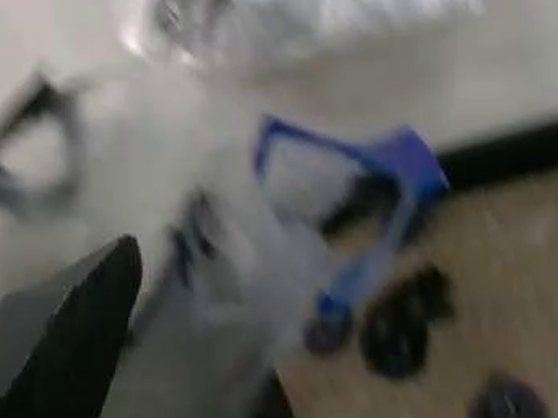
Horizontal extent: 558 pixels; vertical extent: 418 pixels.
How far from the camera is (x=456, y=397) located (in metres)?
0.44

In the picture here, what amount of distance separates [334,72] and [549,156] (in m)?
0.23

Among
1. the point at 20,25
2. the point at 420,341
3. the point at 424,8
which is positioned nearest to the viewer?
the point at 424,8

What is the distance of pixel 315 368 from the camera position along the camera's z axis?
0.52 m

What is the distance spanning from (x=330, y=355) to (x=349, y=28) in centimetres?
23.6

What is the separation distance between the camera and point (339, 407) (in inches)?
18.85

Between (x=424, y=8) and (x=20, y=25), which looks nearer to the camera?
(x=424, y=8)

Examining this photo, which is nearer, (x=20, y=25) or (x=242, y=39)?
(x=242, y=39)

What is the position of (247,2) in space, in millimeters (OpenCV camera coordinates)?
(-25, -124, 432)

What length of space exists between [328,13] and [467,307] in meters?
0.24

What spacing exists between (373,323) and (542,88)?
0.24m

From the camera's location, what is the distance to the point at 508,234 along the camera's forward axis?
1.661 ft

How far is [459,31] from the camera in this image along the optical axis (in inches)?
19.49

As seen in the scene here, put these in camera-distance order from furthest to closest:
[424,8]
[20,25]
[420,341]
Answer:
[20,25], [420,341], [424,8]

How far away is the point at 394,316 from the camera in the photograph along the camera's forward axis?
1.666 feet

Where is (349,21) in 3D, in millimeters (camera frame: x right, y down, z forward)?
(57, -112, 424)

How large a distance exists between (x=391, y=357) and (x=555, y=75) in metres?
0.26

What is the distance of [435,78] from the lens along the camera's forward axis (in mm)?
525

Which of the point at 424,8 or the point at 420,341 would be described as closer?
the point at 424,8

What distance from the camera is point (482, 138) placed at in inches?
21.56

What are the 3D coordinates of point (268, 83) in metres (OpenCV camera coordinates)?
(-0.010, -0.099, 0.565)

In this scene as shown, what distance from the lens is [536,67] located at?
49.7 centimetres

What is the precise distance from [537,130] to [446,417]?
24.9 centimetres
